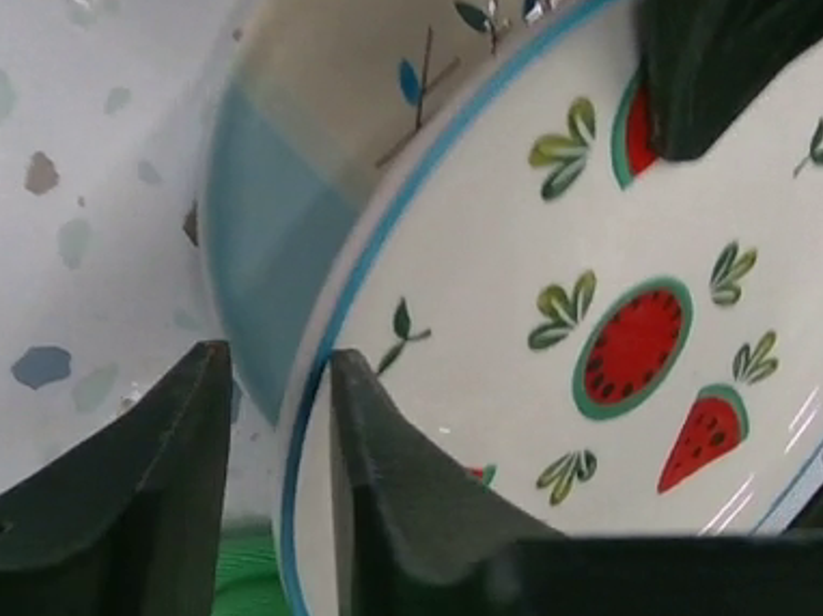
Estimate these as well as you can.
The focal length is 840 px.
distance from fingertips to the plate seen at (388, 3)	12.5cm
